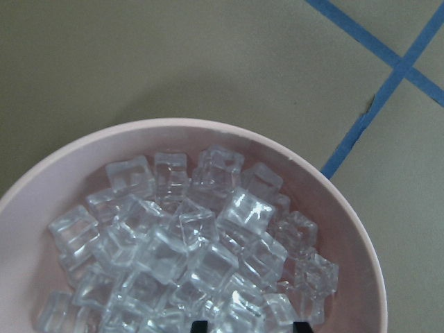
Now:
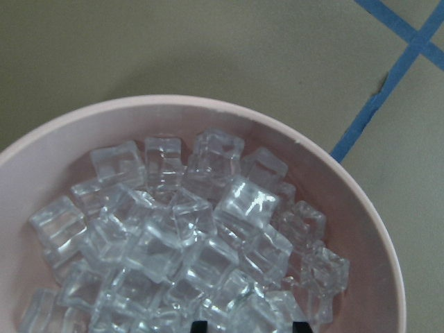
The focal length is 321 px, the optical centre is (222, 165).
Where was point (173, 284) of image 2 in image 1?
[178, 286]
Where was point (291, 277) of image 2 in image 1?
[286, 282]
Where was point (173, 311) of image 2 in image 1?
[178, 311]
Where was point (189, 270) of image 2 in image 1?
[193, 273]
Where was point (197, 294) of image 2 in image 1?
[200, 296]
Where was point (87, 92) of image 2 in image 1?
[100, 110]
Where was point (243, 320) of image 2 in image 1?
[241, 320]
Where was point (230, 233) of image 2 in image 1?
[231, 240]
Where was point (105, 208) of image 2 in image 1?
[117, 217]
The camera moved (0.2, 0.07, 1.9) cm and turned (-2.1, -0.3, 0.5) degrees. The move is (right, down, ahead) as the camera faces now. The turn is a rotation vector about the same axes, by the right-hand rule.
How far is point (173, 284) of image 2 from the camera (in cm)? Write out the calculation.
Match in image 1: (178, 286)
Lens distortion: small
Corrected for the turn = (178, 286) rotated by (2.1, 0.3, -0.5) degrees = (181, 273)
Disparity in y = 273 - 284 = -11 px
Pixels from centre = 273 - 165 = 108 px
Depth = (focal length * move down - pixels from centre * move ahead) / disparity = (321 * 0.07 - 108 * 1.9) / (-11) = (22.47 - 205.2) / (-11) = -182.73 / (-11) = 16.6 cm
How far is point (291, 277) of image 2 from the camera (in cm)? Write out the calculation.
Match in image 1: (286, 282)
Lens distortion: small
Corrected for the turn = (286, 282) rotated by (2.1, 0.3, -0.5) degrees = (288, 268)
Disparity in y = 268 - 277 = -9 px, too small to triangulate
Estimated depth ~ 17.7 cm
